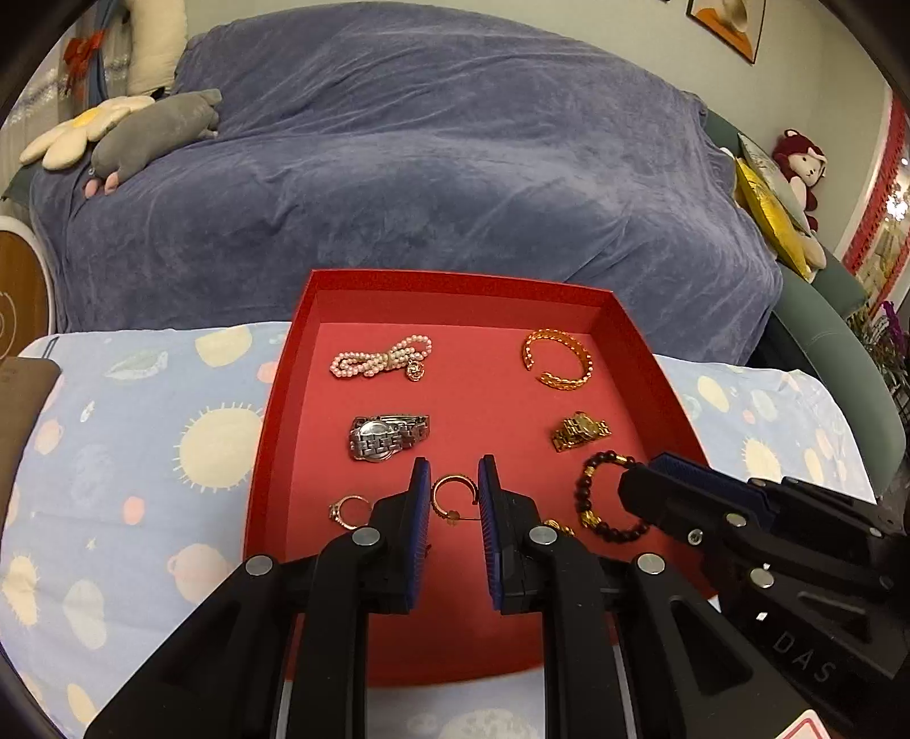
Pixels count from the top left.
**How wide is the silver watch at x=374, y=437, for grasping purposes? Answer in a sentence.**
The width of the silver watch at x=374, y=437 is 2.4 centimetres.

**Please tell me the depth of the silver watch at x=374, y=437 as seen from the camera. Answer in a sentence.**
The silver watch at x=374, y=437 has a depth from the camera of 19.1 centimetres.

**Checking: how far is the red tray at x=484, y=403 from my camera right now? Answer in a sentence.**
The red tray at x=484, y=403 lies at roughly 23.7 centimetres from the camera.

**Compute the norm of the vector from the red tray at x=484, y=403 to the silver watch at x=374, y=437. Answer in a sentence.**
distance from the red tray at x=484, y=403 to the silver watch at x=374, y=437 is roughly 8.1 centimetres

